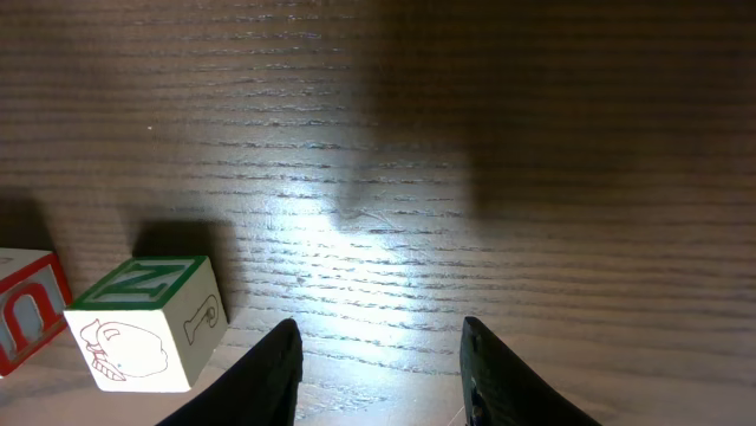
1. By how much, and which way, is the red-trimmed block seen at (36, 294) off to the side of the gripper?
For the red-trimmed block seen at (36, 294): 11.0 cm left.
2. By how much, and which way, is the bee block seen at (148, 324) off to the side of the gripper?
For the bee block seen at (148, 324): 6.1 cm left.
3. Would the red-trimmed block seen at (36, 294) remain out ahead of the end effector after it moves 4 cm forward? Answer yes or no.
No
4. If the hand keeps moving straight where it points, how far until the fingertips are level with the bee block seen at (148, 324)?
Around 0.9 cm forward.
